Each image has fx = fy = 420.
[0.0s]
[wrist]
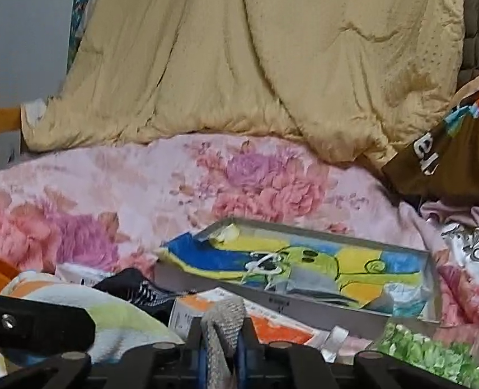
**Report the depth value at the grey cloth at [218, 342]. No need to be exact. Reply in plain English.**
The image puts the grey cloth at [218, 342] at a depth of 12 cm.

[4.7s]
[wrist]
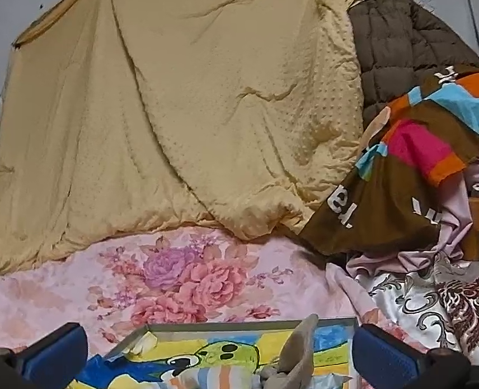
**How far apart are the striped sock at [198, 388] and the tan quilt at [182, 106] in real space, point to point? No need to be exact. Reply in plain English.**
Straight-line distance, the striped sock at [198, 388] to the tan quilt at [182, 106]: 96 cm.

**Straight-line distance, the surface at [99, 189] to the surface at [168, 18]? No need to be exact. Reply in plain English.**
The direct distance between the surface at [99, 189] and the surface at [168, 18] works out to 68 cm.

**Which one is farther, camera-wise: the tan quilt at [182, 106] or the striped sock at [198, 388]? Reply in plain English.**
Between the tan quilt at [182, 106] and the striped sock at [198, 388], the one lying at greater depth is the tan quilt.

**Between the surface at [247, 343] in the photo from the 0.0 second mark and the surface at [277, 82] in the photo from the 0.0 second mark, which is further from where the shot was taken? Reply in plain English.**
Out of the surface at [277, 82] in the photo from the 0.0 second mark and the surface at [247, 343] in the photo from the 0.0 second mark, the one further from the camera is the surface at [277, 82] in the photo from the 0.0 second mark.

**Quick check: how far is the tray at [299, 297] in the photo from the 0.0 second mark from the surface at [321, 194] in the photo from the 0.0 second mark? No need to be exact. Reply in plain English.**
Measured in 3D, the distance from the tray at [299, 297] in the photo from the 0.0 second mark to the surface at [321, 194] in the photo from the 0.0 second mark is 48 cm.

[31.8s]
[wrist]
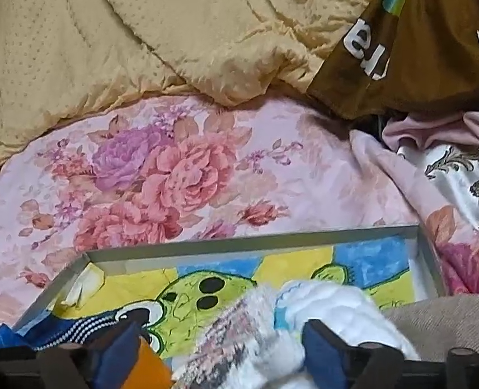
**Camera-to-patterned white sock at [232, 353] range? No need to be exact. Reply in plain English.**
The distance between the lens and the patterned white sock at [232, 353] is 17 cm.

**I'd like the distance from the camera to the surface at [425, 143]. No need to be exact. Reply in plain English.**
The distance between the camera and the surface at [425, 143] comes out to 48 cm.

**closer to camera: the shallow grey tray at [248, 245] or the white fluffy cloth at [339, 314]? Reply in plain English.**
Weighing the shallow grey tray at [248, 245] against the white fluffy cloth at [339, 314] for camera distance, the nearer is the white fluffy cloth.

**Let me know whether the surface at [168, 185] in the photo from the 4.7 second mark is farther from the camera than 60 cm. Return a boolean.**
true

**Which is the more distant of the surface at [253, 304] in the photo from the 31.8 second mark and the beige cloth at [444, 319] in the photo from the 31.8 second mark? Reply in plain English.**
From the camera's viewpoint, the farther of the surface at [253, 304] in the photo from the 31.8 second mark and the beige cloth at [444, 319] in the photo from the 31.8 second mark is the surface at [253, 304] in the photo from the 31.8 second mark.

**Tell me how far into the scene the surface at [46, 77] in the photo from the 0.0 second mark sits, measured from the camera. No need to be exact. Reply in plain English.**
Relative to the camera, the surface at [46, 77] in the photo from the 0.0 second mark sits at a depth of 147 cm.

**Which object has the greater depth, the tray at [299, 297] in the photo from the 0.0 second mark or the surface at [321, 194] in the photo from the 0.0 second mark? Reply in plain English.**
In terms of distance to the camera, between the tray at [299, 297] in the photo from the 0.0 second mark and the surface at [321, 194] in the photo from the 0.0 second mark the larger belongs to the surface at [321, 194] in the photo from the 0.0 second mark.

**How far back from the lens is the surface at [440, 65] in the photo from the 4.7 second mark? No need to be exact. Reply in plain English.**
The depth of the surface at [440, 65] in the photo from the 4.7 second mark is 99 cm.

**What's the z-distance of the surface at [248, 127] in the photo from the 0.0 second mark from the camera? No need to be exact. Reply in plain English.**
The estimated depth of the surface at [248, 127] in the photo from the 0.0 second mark from the camera is 103 cm.

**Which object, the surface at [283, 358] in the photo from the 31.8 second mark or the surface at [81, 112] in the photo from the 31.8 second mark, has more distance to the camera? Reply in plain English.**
Of the surface at [283, 358] in the photo from the 31.8 second mark and the surface at [81, 112] in the photo from the 31.8 second mark, the one with the larger depth is the surface at [81, 112] in the photo from the 31.8 second mark.

